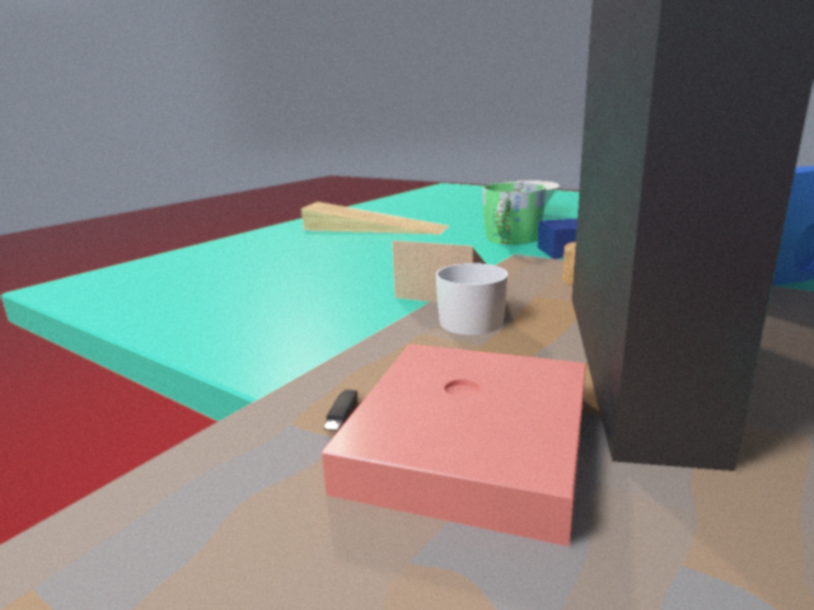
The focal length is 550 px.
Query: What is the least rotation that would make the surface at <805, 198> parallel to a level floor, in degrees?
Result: 90
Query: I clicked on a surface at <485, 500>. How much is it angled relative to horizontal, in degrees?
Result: 90
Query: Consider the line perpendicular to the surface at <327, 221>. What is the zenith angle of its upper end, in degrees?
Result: 89
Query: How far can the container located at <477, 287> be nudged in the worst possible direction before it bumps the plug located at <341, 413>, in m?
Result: 0.11
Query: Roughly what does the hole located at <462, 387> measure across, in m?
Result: 0.02
